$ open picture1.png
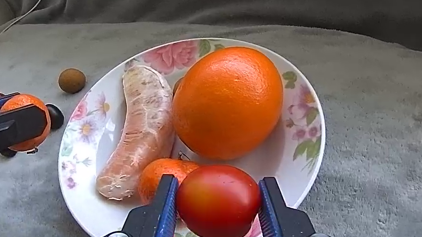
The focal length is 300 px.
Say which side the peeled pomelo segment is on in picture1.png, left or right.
left

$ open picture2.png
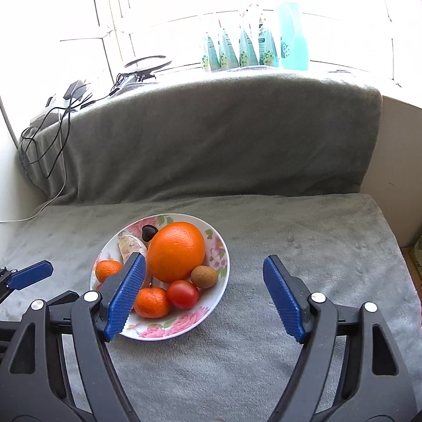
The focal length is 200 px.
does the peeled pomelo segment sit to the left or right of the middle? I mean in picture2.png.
left

